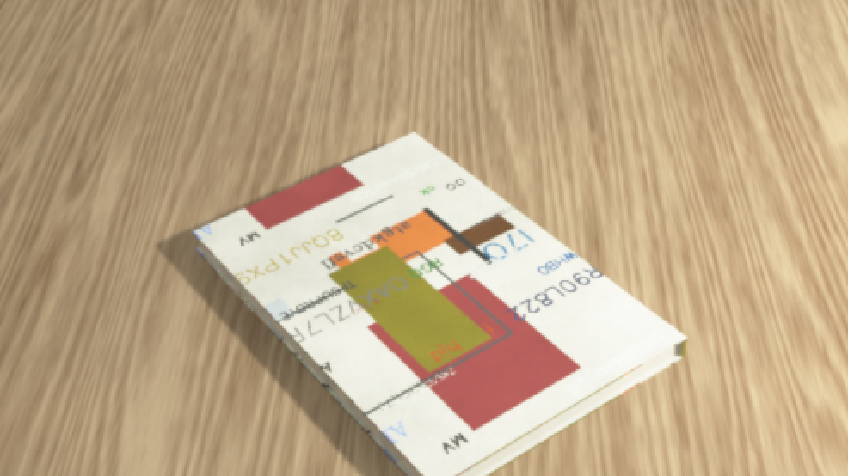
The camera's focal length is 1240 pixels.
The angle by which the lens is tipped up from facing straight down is 50°.
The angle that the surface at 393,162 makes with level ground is 0°.
